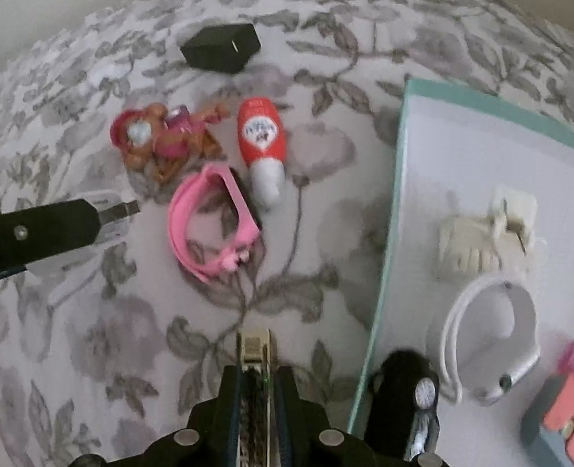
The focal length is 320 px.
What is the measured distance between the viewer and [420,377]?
4.10 inches

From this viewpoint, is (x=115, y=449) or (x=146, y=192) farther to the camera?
(x=146, y=192)

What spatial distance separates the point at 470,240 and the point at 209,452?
0.13m

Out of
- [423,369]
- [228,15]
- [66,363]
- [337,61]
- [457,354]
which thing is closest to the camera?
[423,369]

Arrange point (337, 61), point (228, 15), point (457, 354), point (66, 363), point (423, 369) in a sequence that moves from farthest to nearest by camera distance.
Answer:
point (228, 15), point (337, 61), point (66, 363), point (457, 354), point (423, 369)

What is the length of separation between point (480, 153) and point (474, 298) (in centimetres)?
9.3

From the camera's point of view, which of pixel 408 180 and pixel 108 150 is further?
pixel 108 150

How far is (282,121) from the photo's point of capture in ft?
0.69

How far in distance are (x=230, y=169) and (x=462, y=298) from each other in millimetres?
136

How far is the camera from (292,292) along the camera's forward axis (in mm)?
163

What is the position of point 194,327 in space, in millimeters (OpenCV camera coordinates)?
(-50, 50, 163)

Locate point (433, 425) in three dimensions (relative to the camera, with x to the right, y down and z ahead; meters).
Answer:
(0.060, 0.071, 0.100)

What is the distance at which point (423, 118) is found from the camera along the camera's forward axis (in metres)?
0.19

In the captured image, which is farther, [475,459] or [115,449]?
[115,449]

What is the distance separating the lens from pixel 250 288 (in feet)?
0.55

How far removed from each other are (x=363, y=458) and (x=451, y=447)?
0.09m

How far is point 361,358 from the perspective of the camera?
144mm

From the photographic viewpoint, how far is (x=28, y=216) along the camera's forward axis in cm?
8.4

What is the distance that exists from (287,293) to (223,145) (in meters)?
0.11

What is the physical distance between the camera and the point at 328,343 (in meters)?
0.15

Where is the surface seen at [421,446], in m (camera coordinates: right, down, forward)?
(0.055, 0.078, 0.097)

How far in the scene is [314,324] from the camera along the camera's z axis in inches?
6.07

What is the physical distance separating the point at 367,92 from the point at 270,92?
0.07 meters
